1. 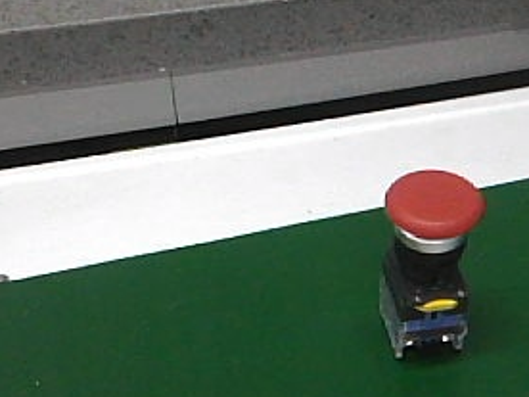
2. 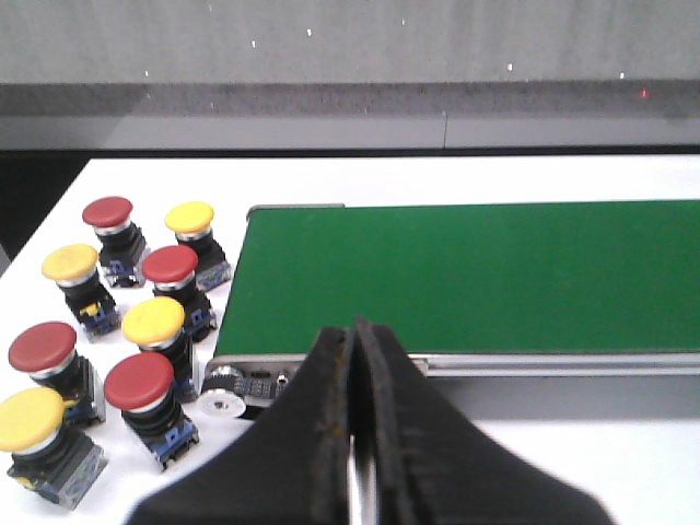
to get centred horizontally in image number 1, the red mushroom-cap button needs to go left.
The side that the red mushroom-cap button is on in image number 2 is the left.
